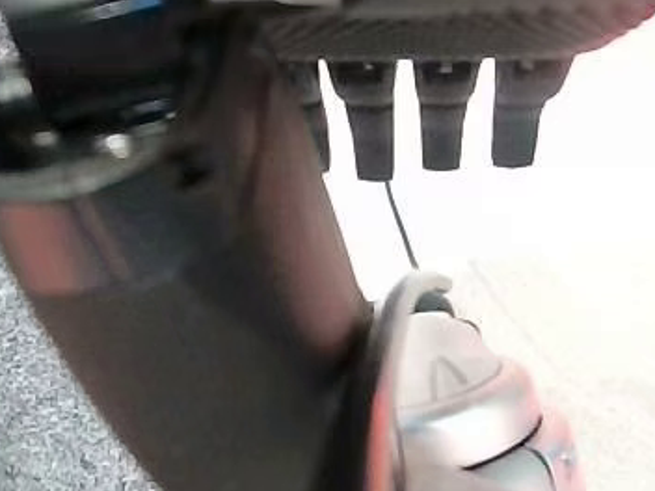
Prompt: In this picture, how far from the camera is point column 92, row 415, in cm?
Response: It's roughly 53.7 cm from the lens.

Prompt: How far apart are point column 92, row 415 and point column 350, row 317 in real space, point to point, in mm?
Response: Around 520 mm.

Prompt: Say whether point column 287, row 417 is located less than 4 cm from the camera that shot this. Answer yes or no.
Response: No

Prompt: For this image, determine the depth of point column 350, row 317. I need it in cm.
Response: Depth: 8.5 cm.

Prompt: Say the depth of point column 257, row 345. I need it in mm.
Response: Point column 257, row 345 sits about 74 mm away.

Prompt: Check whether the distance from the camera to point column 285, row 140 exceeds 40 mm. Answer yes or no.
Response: Yes

